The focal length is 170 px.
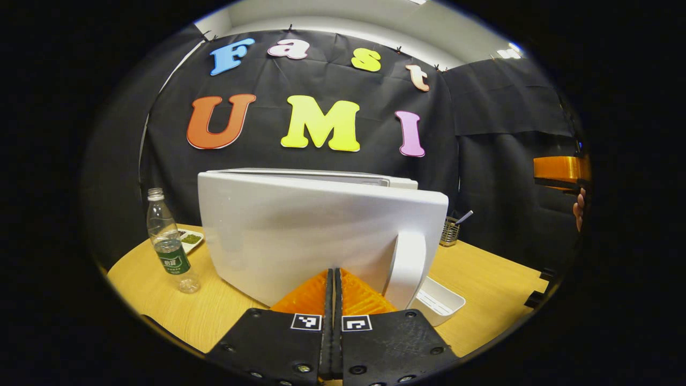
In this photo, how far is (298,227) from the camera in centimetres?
14.0

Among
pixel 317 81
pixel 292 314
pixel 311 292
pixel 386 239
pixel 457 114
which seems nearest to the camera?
pixel 292 314

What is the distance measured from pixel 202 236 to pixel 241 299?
0.32m

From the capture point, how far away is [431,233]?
0.387 feet

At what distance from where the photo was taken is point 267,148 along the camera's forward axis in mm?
609

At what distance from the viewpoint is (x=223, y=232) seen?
6.85 inches

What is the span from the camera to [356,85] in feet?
2.30

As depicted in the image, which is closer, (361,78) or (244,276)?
(244,276)

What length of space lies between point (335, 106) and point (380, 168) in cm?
38.5

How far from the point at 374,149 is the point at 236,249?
708 mm

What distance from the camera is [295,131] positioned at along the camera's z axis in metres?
0.64

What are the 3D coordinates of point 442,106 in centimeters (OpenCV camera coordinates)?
(65.4, -64.9, 81.7)

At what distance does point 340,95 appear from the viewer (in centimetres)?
68.5

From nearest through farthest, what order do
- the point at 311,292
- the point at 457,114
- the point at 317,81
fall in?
1. the point at 311,292
2. the point at 317,81
3. the point at 457,114

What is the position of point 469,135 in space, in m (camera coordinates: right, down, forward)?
(0.795, -0.426, 0.776)

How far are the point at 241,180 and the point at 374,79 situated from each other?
95.6 centimetres

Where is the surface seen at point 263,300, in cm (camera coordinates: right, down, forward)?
(-11.4, 17.5, 19.0)

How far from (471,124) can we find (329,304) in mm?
1248

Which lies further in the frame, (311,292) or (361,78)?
(361,78)

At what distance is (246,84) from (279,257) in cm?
82.8

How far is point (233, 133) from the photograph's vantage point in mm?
545

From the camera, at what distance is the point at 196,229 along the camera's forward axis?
0.43m

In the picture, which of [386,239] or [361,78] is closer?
[386,239]
